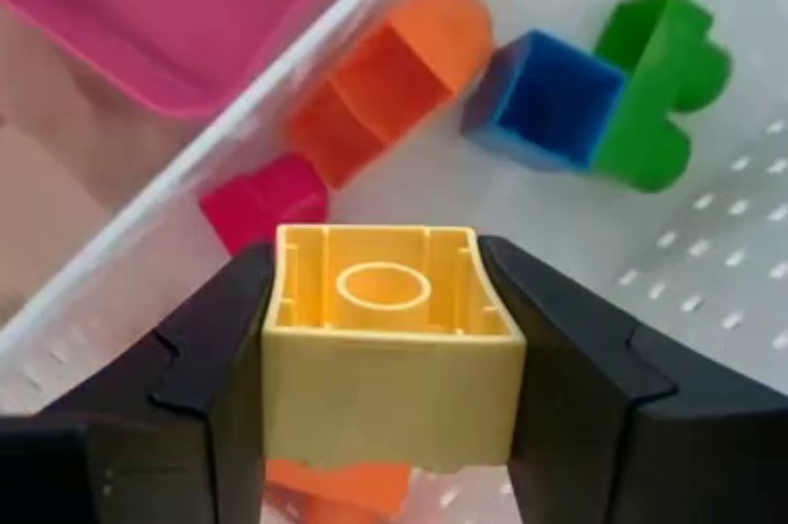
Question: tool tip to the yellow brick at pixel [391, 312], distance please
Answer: 1.8 cm.

